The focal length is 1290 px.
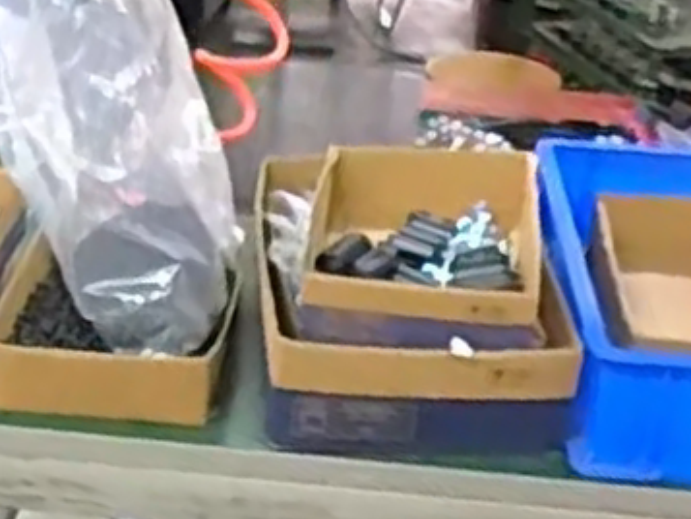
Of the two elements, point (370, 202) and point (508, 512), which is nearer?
point (508, 512)

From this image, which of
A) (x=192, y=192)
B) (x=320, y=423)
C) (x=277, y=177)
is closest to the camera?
(x=320, y=423)

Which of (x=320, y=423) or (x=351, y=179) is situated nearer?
(x=320, y=423)

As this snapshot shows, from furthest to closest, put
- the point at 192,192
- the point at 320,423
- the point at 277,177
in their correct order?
the point at 277,177
the point at 192,192
the point at 320,423

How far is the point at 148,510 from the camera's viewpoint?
2.446 feet

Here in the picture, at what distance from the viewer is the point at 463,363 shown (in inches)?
27.64

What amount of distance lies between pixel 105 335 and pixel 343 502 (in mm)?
171

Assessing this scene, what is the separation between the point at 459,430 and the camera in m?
0.730

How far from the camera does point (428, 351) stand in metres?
0.701

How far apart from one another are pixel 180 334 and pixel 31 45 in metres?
0.185

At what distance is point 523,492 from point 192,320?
0.217 meters

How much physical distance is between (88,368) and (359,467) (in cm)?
16.6

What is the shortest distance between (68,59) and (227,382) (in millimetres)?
223

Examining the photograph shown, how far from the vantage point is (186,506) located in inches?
29.18

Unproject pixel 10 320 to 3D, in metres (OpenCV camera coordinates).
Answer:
(-0.204, 0.037, 0.776)

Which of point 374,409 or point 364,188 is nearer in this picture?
point 374,409

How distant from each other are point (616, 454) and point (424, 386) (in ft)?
0.374

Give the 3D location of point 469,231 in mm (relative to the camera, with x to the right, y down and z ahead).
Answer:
(78, -17, 815)

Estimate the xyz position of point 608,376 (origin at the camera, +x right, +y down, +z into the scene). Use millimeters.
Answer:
(144, 64, 705)

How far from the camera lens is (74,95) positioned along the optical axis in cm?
78.9

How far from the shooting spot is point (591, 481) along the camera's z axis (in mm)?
729

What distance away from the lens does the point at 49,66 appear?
759mm

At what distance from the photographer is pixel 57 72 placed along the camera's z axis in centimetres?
76.7
